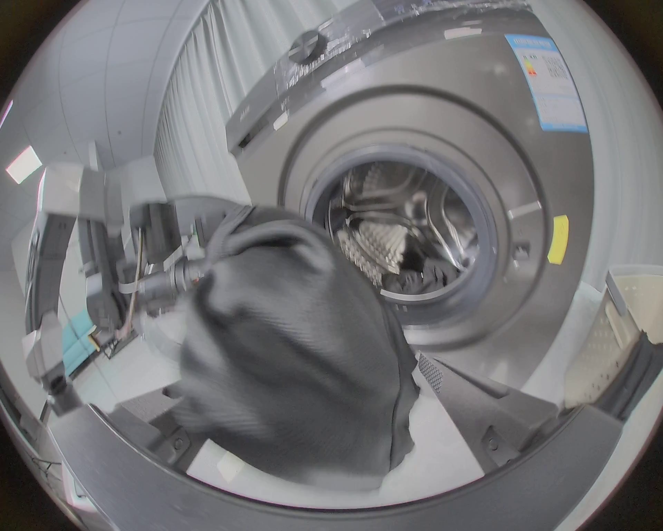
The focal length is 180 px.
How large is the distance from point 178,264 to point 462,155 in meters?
0.322

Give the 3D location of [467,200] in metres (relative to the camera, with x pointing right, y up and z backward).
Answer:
(0.155, 0.075, -0.171)

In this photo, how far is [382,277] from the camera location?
1.850 ft

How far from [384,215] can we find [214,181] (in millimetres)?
1693

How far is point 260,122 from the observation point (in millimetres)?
264

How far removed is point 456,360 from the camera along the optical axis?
284 mm

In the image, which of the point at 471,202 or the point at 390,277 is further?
the point at 390,277

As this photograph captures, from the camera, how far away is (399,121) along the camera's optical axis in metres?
0.172

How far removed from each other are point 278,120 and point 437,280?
0.490 metres

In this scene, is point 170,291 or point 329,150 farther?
point 329,150

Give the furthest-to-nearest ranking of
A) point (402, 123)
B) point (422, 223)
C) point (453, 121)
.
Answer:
point (422, 223) > point (402, 123) > point (453, 121)

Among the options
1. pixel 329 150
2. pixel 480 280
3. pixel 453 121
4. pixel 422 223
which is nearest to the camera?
pixel 453 121

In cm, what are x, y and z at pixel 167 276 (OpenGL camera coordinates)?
(-16.3, -1.1, -13.9)

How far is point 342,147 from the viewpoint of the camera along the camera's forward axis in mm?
232

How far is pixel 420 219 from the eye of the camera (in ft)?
1.558

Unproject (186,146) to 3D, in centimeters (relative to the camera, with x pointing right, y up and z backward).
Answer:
(-174.0, 141.8, -152.2)

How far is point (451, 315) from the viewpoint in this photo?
0.253 meters

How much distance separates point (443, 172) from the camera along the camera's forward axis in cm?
17.1

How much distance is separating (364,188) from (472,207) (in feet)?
1.402

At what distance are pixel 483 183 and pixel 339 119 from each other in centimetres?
20.2

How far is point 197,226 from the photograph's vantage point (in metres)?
0.157

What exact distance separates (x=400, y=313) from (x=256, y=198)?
0.413m

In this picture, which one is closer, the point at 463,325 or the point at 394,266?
the point at 463,325
